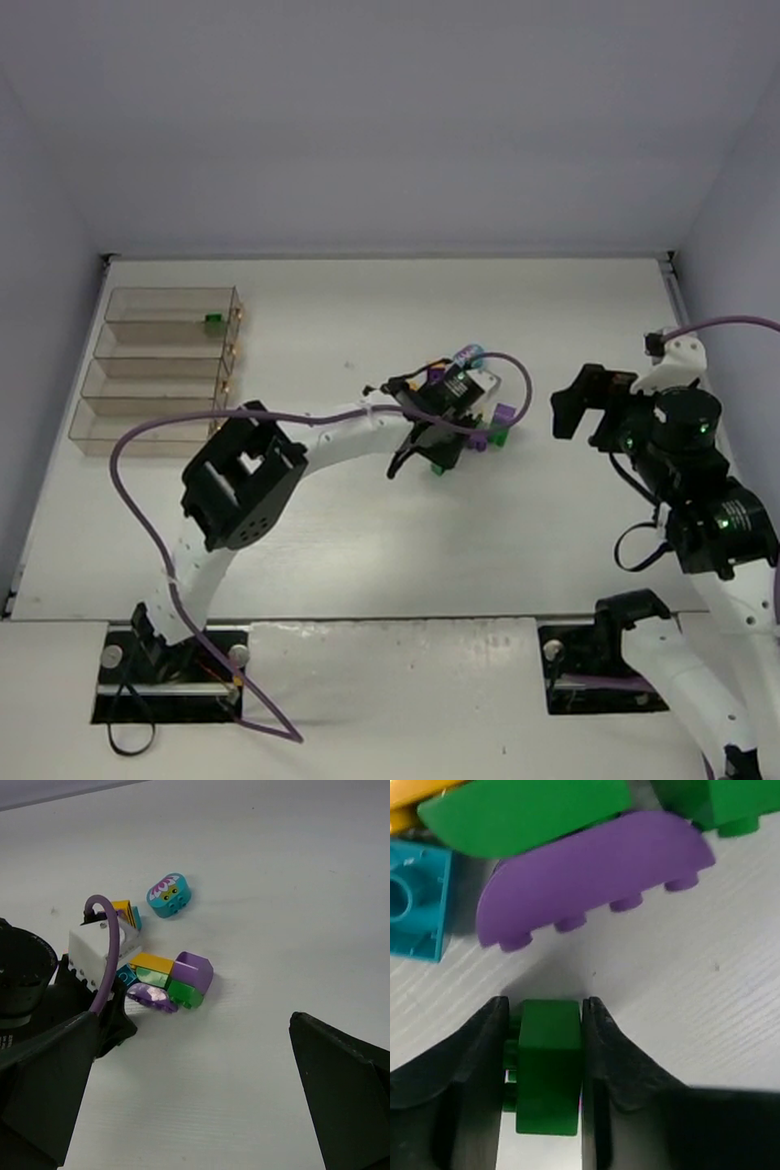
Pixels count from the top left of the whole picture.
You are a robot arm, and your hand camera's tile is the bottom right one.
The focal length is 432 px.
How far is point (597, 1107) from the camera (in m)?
0.06
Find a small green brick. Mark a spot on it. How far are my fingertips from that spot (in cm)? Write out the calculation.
Where the fingertips would meet: at (540, 1008), depth ~ 14.9 cm
Small green brick: at (548, 1073), depth ~ 12.0 cm
Forward = object depth - fingertip depth = 12.0 - 14.9 = -2.9 cm
Right of the fingertips ~ 0.3 cm
Down from the fingertips ~ 1.5 cm
Distance = sqrt(forward**2 + right**2 + down**2) = sqrt((-2.9)**2 + 0.3**2 + 1.5**2) = 3.3 cm
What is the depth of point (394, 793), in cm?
9.5
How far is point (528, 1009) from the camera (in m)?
0.14
